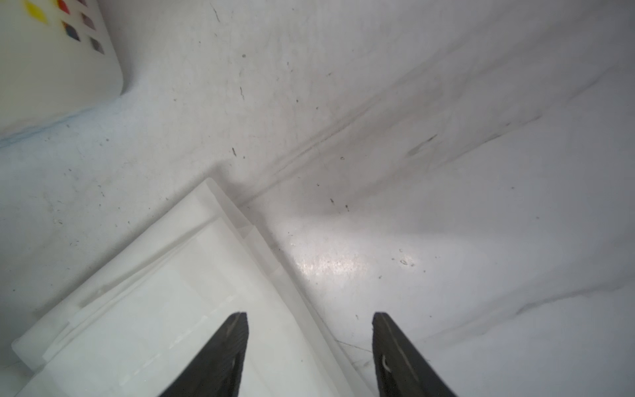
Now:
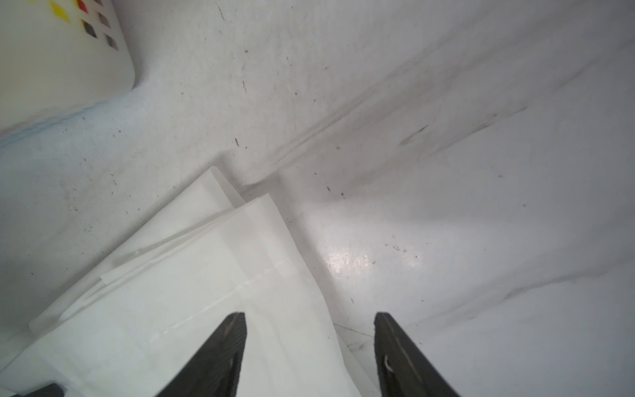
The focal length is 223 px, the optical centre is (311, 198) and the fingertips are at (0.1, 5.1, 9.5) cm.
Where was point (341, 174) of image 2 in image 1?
[345, 185]
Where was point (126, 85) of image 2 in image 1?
[114, 91]
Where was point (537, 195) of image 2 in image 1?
[549, 207]
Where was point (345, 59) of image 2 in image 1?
[350, 65]
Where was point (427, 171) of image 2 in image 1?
[436, 182]
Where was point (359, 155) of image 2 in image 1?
[364, 165]
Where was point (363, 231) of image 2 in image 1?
[368, 245]
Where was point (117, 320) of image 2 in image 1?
[107, 341]
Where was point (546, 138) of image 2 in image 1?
[560, 149]
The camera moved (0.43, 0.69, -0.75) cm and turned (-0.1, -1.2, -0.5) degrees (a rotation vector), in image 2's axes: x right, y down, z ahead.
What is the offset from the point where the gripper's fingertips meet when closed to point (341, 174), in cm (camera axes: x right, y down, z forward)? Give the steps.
Same point in image 1: (345, 185)
Lens distortion: small
Without the rotation = (345, 185) rotated by (0.1, 1.2, 0.5) degrees = (350, 185)
Disparity in y = 185 - 174 = 11 px
Pixels from centre = 185 - 198 = -13 px
Depth = (focal length * move down - pixels from centre * move ahead) / disparity = (223 * 0.69 - (-13) * (-0.75)) / 11 = (153.87 - 9.75) / 11 = 144.12 / 11 = 13.1 cm
Right of the camera = (x - centre x) * depth / focal length = (341 - 311) * 13.1 / 223 = 1.8 cm
Down from the camera = (y - centre y) * depth / focal length = (174 - 198) * 13.1 / 223 = -1.4 cm
Offset = (right, down, depth) - fingertips = (1.8, -1.4, 13.1) - (0.1, 5.1, 9.5) = (1.7, -6.5, 3.6) cm
Would closing now pinch that exact spot? no
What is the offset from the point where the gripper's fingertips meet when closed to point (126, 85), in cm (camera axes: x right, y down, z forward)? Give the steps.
Same point in image 1: (114, 91)
Lens distortion: small
Without the rotation = (114, 91) rotated by (0.1, 1.2, 0.5) degrees = (123, 91)
Disparity in y = 91 - 85 = 6 px, too small to triangulate
Depth ≈ 13.7 cm
Right of the camera ≈ -11.4 cm
Down from the camera ≈ -6.5 cm
Offset = (right, down, depth) - fingertips = (-11.4, -6.5, 13.7) - (0.1, 5.1, 9.5) = (-11.5, -11.6, 4.2) cm
Would closing now pinch that exact spot? no
